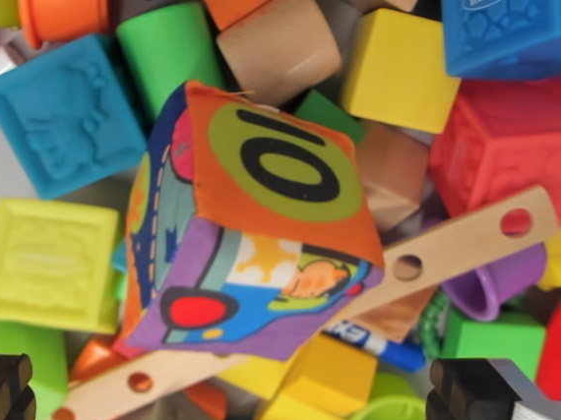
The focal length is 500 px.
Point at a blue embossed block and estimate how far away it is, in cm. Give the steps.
Location: (63, 112)
Opposite edges: (10, 142), (125, 94)
Apparent span = √((125 - 10)² + (142 - 94)²) = 125 px
Real span ≈ 5.5 cm
Depth = focal length · real span / apparent span = 500 · 5.5 / 125 = 22.0 cm
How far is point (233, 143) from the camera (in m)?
0.181
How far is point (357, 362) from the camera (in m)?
0.281
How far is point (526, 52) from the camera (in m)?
0.189
